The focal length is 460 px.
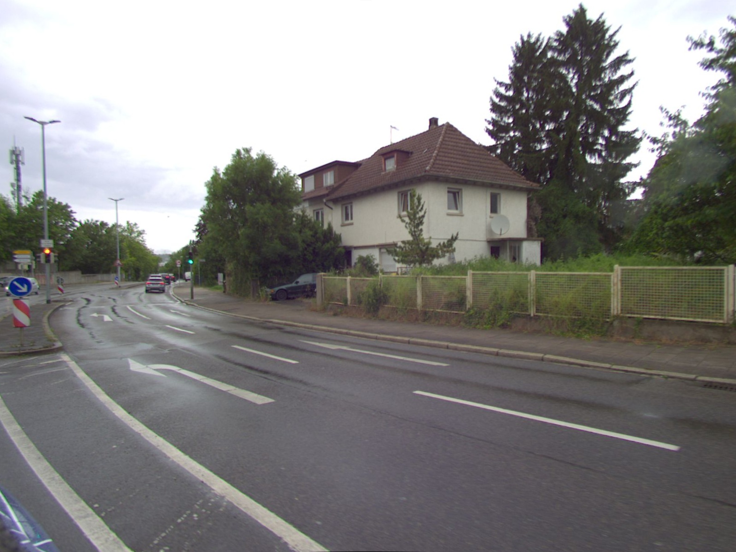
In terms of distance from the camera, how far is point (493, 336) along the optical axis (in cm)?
988

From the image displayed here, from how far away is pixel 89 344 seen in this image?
10.6 metres

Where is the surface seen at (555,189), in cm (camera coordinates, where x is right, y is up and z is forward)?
(1336, 596, 3259)

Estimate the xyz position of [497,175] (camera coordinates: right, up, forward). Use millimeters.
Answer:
(7038, 5319, 24819)

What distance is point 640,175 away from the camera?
30.7 m

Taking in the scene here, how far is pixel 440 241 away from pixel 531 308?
11.7m

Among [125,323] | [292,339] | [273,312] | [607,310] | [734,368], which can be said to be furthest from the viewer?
[273,312]

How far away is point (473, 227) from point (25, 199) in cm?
6965

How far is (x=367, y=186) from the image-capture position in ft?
84.1

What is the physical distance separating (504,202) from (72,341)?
69.9ft

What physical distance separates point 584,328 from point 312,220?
2003 centimetres

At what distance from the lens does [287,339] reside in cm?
1117

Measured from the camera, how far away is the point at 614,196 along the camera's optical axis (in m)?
32.3

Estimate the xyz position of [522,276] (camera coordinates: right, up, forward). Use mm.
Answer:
(3848, -9, 11436)

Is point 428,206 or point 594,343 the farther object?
point 428,206

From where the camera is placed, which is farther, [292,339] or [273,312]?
[273,312]

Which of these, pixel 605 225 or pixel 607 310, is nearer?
pixel 607 310

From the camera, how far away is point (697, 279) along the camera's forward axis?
947 centimetres

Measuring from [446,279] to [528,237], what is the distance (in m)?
11.9

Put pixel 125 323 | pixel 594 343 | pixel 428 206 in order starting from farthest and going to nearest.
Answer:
pixel 428 206 > pixel 125 323 > pixel 594 343

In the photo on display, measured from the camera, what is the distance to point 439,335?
10509mm

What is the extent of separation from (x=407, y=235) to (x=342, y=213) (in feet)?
22.5

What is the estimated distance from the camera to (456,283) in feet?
43.0
